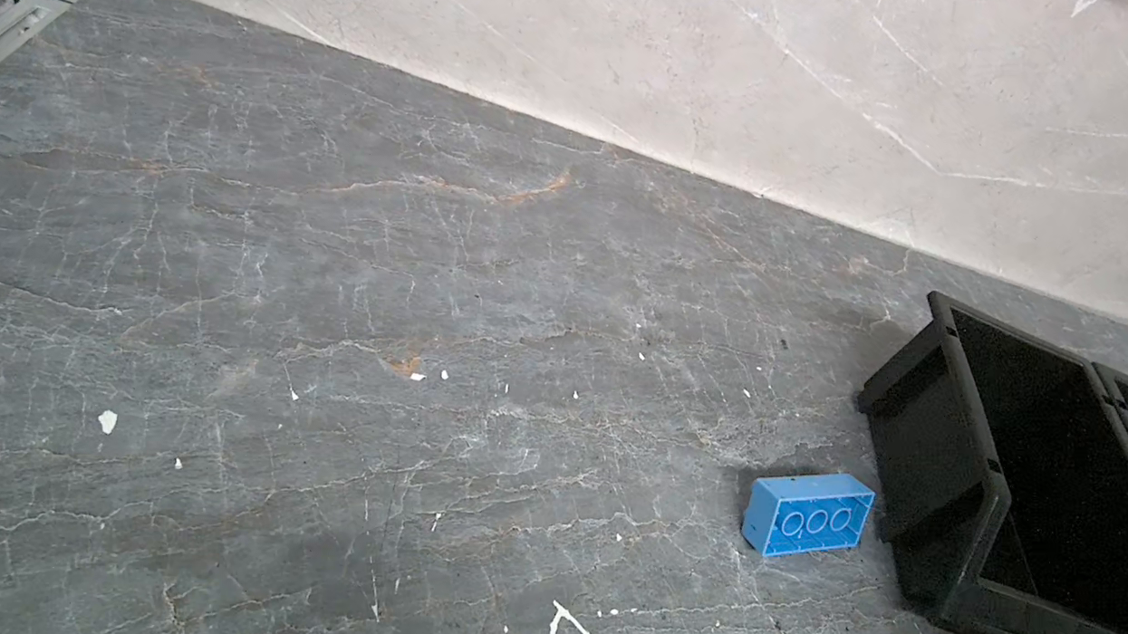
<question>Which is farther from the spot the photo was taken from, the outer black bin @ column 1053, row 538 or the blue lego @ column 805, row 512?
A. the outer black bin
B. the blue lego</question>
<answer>A</answer>
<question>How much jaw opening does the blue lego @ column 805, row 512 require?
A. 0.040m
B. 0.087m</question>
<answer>A</answer>
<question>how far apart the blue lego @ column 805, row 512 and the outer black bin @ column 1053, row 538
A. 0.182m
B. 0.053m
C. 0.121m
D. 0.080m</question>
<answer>A</answer>
